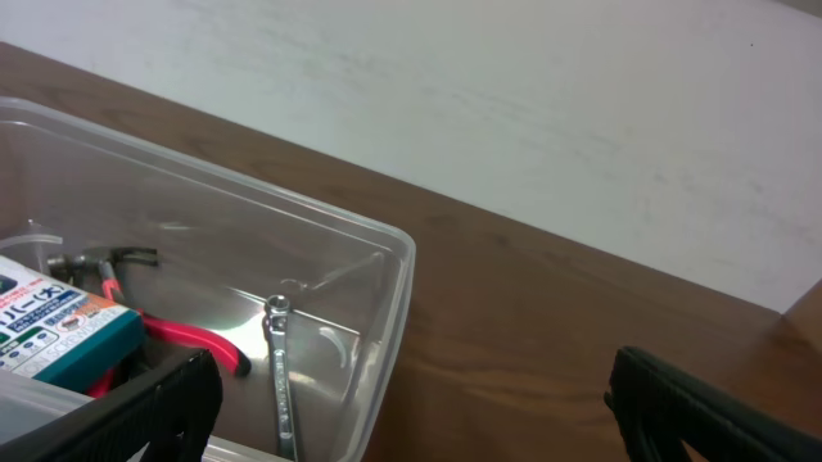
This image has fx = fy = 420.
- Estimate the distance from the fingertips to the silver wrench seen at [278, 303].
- 266 mm
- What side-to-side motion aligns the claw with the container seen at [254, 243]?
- left by 117 mm
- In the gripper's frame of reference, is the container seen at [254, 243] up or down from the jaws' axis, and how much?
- down by 70 mm
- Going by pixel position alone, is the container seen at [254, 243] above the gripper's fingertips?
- yes
